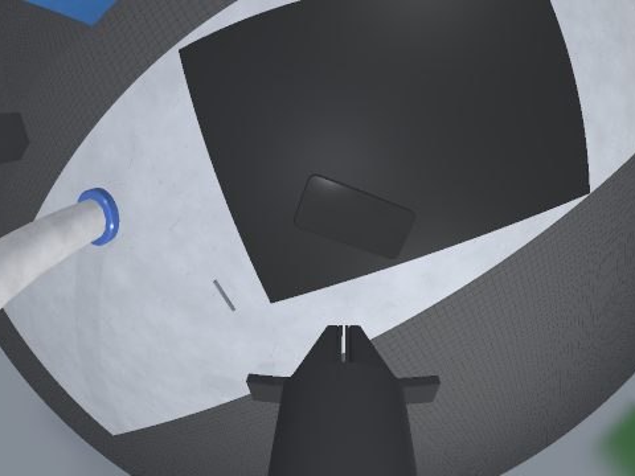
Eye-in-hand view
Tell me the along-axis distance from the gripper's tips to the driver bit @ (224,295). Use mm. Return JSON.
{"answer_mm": 187}
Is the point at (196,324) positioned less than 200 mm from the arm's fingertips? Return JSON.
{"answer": false}
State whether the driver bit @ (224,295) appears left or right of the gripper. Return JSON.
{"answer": "left"}
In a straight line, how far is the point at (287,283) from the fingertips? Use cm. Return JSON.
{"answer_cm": 24.2}
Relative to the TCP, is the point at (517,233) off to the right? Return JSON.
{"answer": true}
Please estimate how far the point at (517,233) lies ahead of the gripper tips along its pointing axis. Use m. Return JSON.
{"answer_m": 0.238}
